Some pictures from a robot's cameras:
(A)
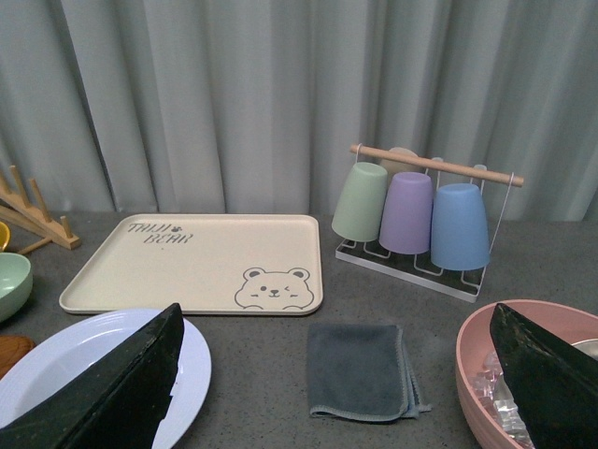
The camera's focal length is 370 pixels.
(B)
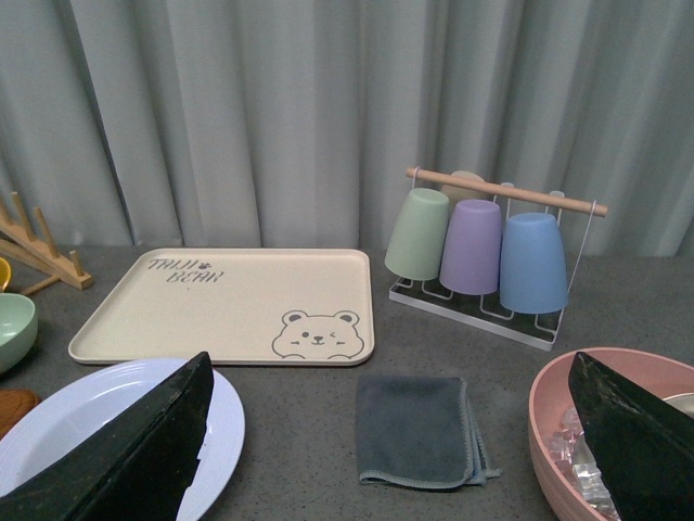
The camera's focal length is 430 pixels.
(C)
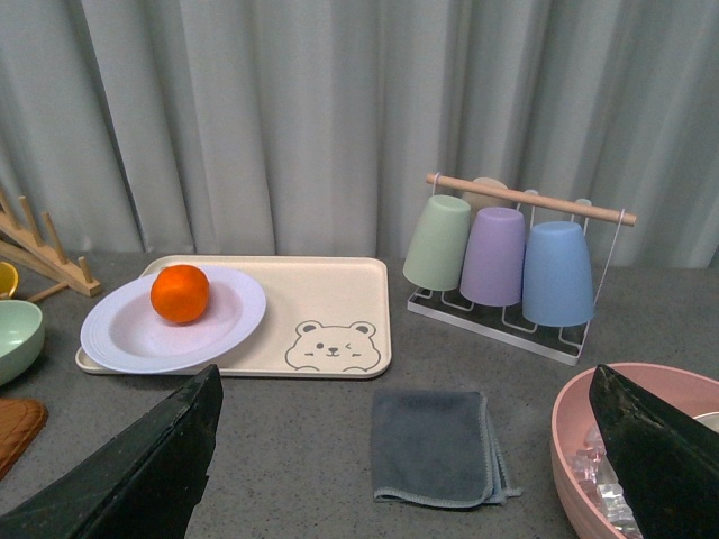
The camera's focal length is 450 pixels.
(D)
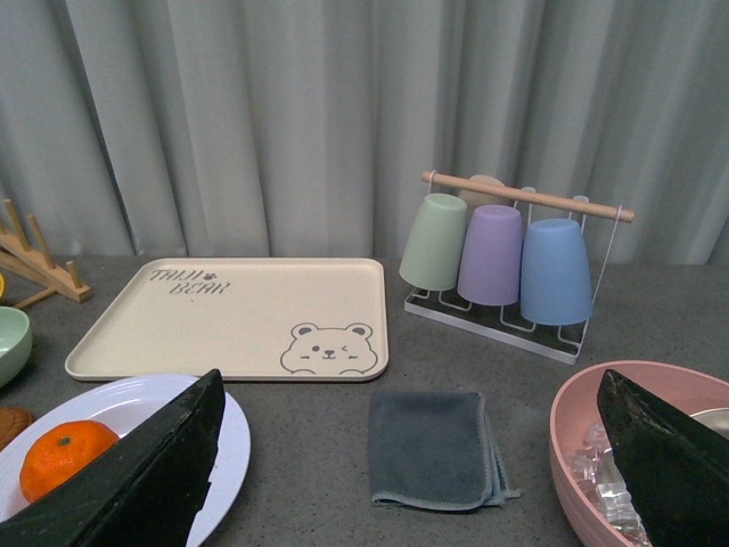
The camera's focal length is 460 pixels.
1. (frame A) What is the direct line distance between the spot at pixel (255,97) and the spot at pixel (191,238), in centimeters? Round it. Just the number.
28
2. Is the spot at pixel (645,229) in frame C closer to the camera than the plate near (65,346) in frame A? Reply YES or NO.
NO.
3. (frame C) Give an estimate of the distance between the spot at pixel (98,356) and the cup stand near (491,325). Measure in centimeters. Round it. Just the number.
48
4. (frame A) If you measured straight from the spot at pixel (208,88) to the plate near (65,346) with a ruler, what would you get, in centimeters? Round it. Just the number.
46
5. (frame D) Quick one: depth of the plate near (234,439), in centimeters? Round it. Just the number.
41
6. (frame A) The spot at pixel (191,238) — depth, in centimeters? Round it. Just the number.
70
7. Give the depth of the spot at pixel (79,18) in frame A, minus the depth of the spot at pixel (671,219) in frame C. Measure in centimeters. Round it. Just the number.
-16
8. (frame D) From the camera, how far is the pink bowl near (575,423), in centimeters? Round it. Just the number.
40
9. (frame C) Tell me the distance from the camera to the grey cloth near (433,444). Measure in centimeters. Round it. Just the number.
44
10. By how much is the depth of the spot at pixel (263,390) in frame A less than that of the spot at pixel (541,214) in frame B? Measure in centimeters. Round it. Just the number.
10
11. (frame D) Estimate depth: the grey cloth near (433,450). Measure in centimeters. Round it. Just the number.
43
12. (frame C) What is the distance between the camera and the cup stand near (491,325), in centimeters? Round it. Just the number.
60
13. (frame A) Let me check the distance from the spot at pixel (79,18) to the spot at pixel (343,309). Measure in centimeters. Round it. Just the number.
61
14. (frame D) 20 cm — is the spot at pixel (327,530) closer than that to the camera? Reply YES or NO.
NO.
